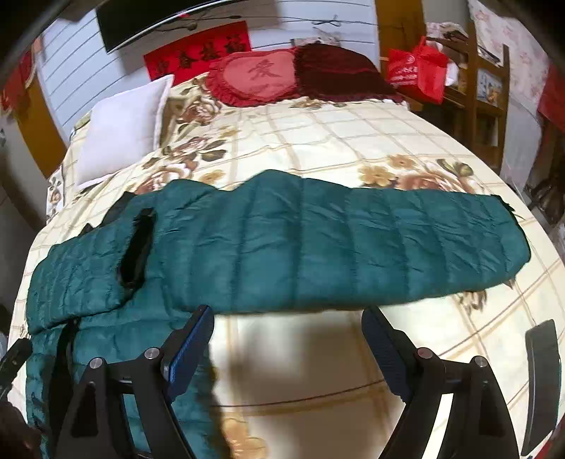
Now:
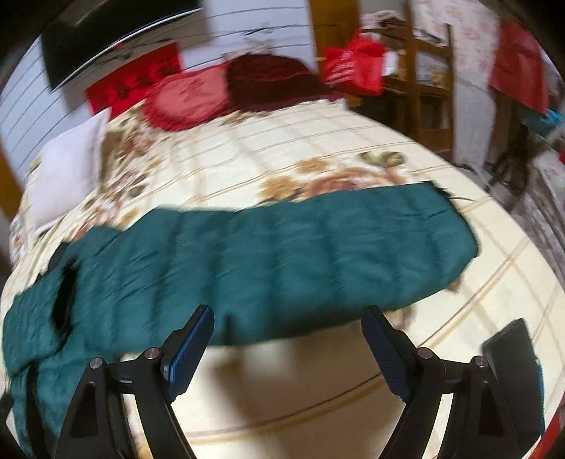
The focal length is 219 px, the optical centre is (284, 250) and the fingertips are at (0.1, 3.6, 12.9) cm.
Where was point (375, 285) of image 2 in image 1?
[466, 268]
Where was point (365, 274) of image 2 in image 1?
[460, 259]
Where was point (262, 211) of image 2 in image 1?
[375, 193]
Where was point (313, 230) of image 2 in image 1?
[418, 218]
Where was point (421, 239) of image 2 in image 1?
[493, 240]
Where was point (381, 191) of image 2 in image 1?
[463, 195]
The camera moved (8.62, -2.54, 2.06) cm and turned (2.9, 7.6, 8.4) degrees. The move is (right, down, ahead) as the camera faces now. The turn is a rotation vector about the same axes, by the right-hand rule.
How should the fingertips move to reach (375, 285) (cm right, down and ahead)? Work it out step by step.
In image 1: (466, 268)
Lens distortion: too large to triangulate
Depth ≈ 15.9 cm
Right of the camera ≈ 7.1 cm
Down from the camera ≈ 2.7 cm
Offset = (right, down, depth) − fingertips = (7.1, 2.7, 15.9) − (0.1, 3.6, 12.9) = (7.0, -0.9, 3.0) cm
Between the fingers? no
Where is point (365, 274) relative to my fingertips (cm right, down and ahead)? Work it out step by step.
In image 1: (460, 259)
Lens distortion: too large to triangulate
Depth ≈ 16.4 cm
Right of the camera ≈ 6.4 cm
Down from the camera ≈ 1.9 cm
Offset = (right, down, depth) − fingertips = (6.4, 1.9, 16.4) − (0.1, 3.6, 12.9) = (6.3, -1.7, 3.5) cm
Between the fingers? no
